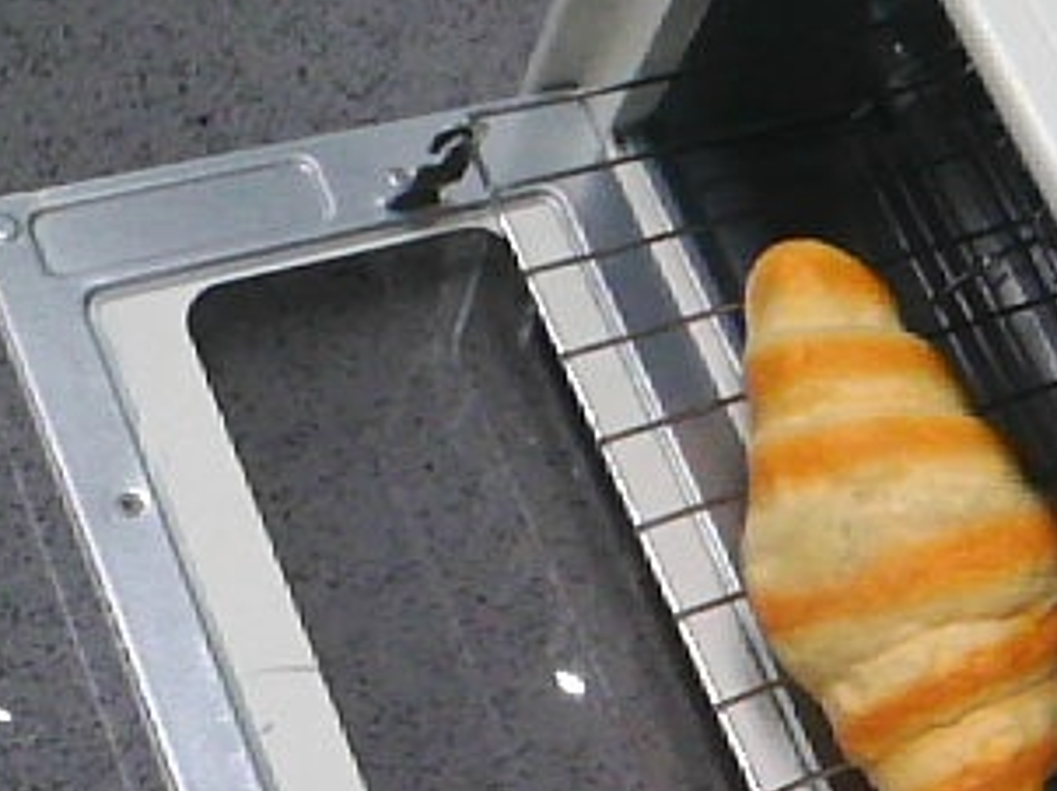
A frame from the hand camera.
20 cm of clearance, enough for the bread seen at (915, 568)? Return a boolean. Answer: True
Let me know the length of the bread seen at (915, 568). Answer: 12.0 cm
